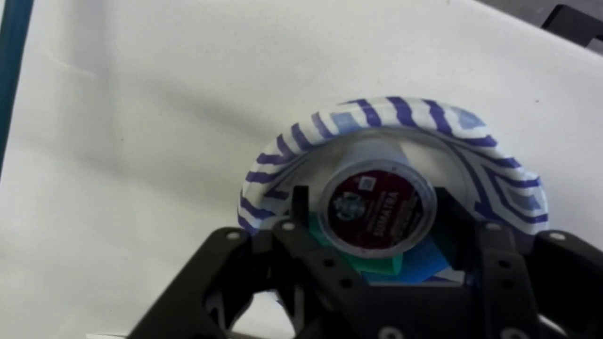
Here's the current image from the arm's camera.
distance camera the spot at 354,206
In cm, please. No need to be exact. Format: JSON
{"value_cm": 16}
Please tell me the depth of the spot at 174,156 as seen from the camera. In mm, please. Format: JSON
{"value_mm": 205}
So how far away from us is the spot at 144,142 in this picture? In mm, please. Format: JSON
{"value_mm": 203}
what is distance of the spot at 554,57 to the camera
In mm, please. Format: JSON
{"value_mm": 156}
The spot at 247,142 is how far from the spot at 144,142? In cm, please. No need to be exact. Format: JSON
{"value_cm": 6}
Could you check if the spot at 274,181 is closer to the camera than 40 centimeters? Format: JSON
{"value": true}
